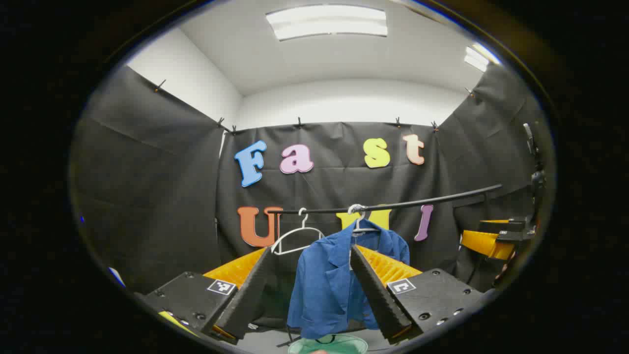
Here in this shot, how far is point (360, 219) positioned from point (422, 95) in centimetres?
202.5

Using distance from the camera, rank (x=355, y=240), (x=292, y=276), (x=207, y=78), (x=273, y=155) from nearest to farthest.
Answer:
(x=355, y=240)
(x=292, y=276)
(x=273, y=155)
(x=207, y=78)

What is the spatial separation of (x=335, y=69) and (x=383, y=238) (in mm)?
2256

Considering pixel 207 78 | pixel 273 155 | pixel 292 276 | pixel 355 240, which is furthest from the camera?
pixel 207 78

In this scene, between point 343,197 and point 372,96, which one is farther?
point 372,96

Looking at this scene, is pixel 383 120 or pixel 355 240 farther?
pixel 383 120

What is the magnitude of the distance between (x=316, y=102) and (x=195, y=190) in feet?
5.50

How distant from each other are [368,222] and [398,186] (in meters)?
0.56

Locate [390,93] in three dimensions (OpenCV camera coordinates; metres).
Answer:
(0.979, -1.240, 1.523)

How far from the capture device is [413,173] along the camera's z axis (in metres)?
0.87

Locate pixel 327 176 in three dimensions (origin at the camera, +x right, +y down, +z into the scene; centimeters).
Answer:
(8.4, -1.9, 93.5)

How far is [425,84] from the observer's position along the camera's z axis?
4.429 ft

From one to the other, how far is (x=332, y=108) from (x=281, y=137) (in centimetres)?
93.8

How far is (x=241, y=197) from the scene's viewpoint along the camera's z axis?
0.93 metres

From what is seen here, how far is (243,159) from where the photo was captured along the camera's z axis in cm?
100.5

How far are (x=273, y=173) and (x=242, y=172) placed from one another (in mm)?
222

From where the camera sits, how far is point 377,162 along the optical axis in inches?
36.62

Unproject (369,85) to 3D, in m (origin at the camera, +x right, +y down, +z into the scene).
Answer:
(0.762, -1.449, 1.666)

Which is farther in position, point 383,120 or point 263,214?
point 383,120

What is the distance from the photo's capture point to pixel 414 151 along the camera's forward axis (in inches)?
35.77

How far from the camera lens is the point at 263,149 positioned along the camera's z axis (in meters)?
1.02

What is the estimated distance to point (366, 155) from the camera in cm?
95.1

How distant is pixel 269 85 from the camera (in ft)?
6.37
